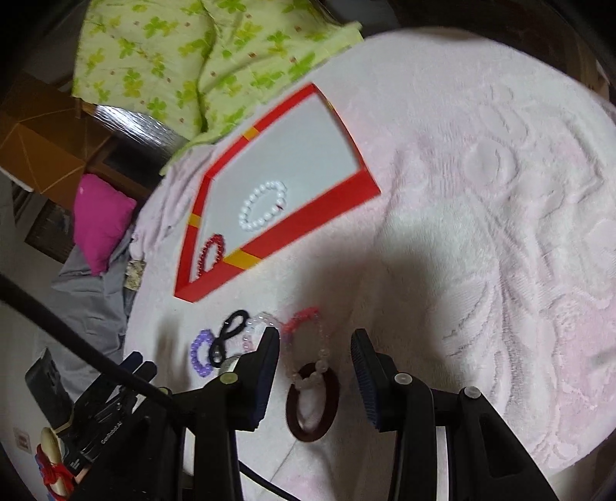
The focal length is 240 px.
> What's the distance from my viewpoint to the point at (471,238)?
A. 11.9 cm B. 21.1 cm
A
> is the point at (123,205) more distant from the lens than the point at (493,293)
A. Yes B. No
A
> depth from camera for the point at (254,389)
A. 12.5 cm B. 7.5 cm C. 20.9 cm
B
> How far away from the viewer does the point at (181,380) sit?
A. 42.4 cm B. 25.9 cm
B
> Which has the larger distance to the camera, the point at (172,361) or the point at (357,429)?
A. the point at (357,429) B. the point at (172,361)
B
